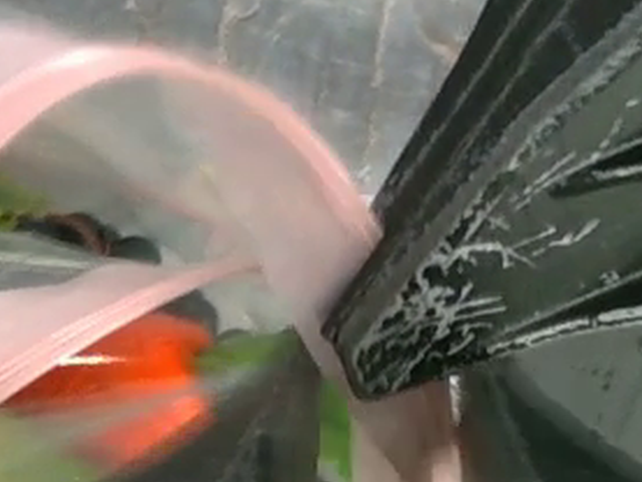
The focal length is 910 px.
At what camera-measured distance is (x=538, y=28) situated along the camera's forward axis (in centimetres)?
9.6

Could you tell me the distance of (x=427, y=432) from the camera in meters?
0.133

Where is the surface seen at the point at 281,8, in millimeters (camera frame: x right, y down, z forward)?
(-17, -102, 400)

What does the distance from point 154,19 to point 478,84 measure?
0.301 m

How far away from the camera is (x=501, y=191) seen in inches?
3.89

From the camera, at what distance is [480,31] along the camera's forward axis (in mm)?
103

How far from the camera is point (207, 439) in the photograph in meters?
0.096

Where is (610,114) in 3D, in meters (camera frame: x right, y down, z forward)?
(0.031, -0.014, 0.096)

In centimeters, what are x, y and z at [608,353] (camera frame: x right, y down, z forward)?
(14.9, 5.8, 46.1)

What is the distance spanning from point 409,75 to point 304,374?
320 millimetres

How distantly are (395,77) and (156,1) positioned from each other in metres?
0.112

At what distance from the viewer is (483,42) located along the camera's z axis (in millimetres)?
103

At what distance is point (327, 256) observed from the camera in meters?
0.116

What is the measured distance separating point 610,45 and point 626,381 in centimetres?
41.1

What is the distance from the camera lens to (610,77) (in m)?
0.091

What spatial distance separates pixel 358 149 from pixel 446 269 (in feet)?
1.023

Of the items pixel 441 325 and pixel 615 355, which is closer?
pixel 441 325

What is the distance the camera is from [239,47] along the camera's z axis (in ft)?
1.291
